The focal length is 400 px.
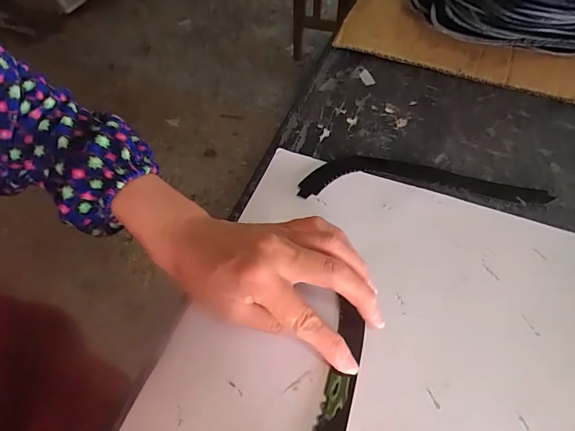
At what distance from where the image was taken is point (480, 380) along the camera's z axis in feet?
0.85

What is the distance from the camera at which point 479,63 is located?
0.45 metres

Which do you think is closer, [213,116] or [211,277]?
[211,277]

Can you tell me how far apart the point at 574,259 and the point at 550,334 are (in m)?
0.07

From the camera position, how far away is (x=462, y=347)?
0.27 m

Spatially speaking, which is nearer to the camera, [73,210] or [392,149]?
[73,210]

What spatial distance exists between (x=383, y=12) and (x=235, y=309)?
421 millimetres

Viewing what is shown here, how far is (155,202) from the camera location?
0.30m

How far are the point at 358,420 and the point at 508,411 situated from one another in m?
0.09

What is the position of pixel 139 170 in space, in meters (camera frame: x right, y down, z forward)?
(-0.113, -0.035, 0.308)

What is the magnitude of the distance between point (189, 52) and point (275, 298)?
65.44 inches

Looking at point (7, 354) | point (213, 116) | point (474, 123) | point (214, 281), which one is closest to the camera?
point (214, 281)

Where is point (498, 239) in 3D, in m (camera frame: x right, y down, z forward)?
(0.166, 0.019, 0.317)

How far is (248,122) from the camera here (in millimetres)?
1514

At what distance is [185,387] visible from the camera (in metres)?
0.26

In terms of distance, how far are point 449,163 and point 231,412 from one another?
0.27m

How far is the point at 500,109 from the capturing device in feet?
1.32

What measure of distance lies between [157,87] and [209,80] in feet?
0.70

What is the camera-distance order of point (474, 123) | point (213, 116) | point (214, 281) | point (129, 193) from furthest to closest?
point (213, 116) → point (474, 123) → point (129, 193) → point (214, 281)

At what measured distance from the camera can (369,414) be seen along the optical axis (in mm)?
249

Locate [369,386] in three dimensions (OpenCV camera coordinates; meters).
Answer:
(0.052, 0.108, 0.256)

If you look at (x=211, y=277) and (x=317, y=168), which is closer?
(x=211, y=277)

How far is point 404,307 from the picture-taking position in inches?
11.17
